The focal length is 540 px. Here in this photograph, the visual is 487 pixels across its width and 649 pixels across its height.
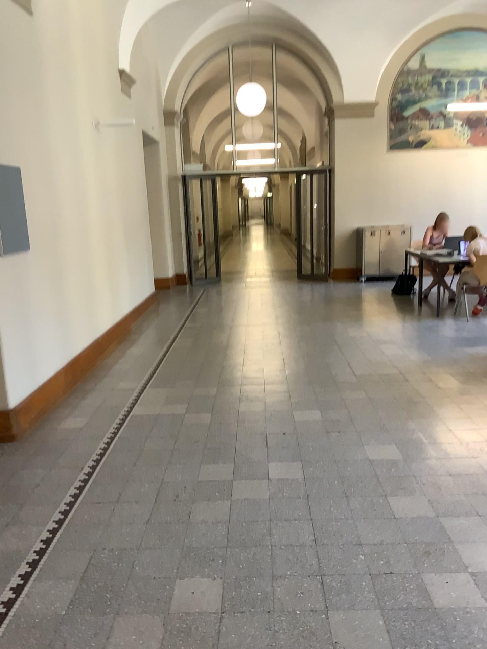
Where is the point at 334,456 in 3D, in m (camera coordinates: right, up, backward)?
(0.56, -0.85, -3.28)

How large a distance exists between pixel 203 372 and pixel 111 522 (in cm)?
236

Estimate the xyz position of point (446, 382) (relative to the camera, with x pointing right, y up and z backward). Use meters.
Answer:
(1.67, -0.54, -4.42)

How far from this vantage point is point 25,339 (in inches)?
154

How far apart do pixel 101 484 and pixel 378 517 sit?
4.98 ft

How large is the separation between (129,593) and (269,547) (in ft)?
2.06

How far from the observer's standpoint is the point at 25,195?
389 cm

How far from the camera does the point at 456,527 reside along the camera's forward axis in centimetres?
251

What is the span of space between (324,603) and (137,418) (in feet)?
7.31

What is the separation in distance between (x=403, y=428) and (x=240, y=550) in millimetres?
1650

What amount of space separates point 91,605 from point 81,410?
2220mm

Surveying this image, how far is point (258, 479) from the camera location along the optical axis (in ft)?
10.0

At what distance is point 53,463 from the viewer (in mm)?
3320

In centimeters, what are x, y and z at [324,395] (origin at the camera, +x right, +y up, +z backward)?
(66, -62, -430)

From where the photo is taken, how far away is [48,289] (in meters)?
4.32

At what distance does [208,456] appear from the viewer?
3352 millimetres

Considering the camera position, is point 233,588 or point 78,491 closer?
point 233,588

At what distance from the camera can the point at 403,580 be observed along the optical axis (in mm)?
2172

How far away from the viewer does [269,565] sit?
2299 mm
